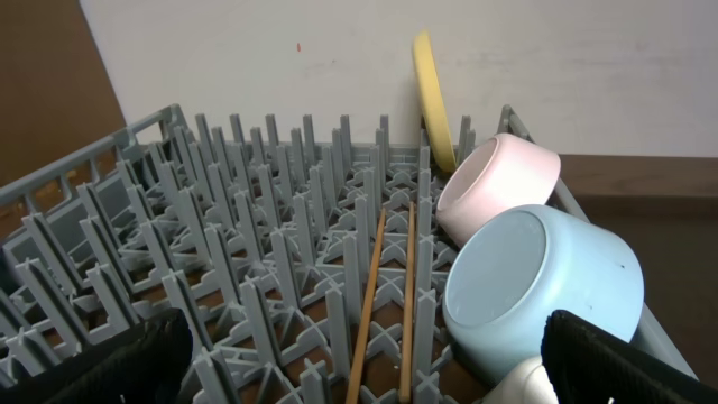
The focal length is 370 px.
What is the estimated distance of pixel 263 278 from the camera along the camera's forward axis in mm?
327

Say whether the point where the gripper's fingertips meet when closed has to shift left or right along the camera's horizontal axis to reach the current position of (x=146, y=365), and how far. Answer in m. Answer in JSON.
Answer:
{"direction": "left", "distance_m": 0.045}

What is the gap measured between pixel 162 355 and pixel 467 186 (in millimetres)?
264

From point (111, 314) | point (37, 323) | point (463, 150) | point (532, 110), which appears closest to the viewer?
point (111, 314)

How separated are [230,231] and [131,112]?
1.383ft

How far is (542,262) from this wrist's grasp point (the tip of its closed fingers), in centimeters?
13.5

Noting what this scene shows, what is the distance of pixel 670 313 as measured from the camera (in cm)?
29.3

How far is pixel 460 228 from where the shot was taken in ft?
0.990

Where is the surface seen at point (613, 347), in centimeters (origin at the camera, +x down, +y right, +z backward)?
(2.9, 5.0, -7.2)

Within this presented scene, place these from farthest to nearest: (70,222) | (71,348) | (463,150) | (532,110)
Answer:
(532,110) → (463,150) → (70,222) → (71,348)

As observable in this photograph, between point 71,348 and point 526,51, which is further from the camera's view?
point 526,51

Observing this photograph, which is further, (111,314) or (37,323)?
(37,323)

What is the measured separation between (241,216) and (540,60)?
0.464m

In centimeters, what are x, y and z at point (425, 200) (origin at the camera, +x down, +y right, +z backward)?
(-0.3, 6.9, -39.7)

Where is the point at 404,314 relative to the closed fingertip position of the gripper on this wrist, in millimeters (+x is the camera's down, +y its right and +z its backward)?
(55, 35, -195)

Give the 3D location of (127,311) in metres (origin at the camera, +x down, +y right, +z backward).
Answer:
(0.078, -0.169, -0.260)

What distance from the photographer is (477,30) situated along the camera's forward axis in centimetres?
51.3

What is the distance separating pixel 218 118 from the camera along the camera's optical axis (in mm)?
637

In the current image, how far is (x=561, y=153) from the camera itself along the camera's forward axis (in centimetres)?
57.9

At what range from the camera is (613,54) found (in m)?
0.501

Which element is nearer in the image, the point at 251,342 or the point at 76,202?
the point at 251,342

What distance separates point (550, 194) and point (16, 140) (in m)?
0.660

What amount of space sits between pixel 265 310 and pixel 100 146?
1.080 ft

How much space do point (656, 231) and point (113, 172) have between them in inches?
24.53

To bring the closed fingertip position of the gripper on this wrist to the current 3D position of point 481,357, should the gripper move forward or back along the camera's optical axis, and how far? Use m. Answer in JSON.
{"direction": "forward", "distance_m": 0.108}

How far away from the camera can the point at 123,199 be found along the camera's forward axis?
0.448m

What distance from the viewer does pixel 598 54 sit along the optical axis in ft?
1.654
